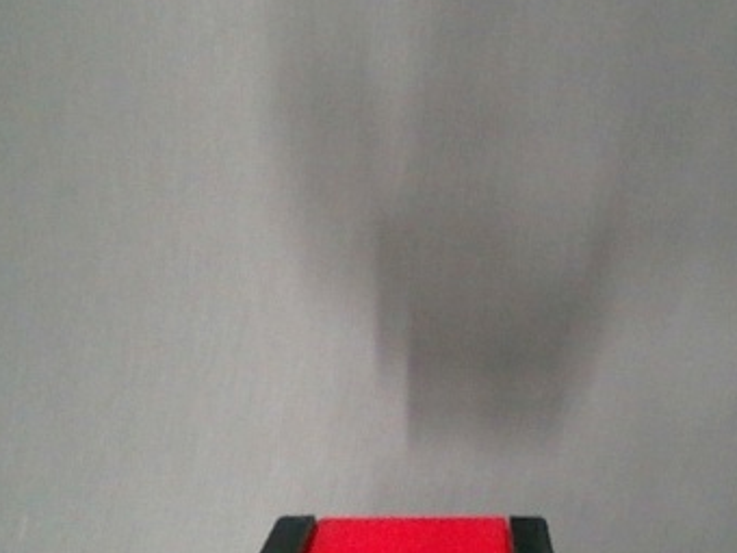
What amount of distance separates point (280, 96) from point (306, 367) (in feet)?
0.204

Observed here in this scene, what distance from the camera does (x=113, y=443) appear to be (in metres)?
0.208

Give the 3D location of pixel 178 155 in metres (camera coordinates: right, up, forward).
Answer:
(-0.042, 0.027, 0.192)

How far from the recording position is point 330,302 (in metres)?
0.195

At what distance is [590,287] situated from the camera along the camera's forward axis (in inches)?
7.43

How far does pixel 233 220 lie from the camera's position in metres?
0.194

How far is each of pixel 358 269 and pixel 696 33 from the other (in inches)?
3.57

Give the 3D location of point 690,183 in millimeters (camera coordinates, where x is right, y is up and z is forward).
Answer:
(72, 21, 182)

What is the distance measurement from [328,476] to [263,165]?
7.5 cm

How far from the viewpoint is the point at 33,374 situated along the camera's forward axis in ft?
0.675

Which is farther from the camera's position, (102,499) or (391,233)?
(102,499)

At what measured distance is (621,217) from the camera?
7.28 inches

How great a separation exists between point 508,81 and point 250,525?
123mm

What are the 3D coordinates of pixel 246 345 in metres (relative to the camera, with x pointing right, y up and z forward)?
(-0.028, -0.016, 0.199)

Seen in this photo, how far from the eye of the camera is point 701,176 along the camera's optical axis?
7.14 inches

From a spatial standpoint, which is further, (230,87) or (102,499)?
(102,499)

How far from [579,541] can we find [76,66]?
0.161m

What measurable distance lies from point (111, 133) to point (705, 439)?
15.4 centimetres

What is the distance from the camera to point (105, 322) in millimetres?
201

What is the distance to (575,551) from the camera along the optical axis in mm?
203
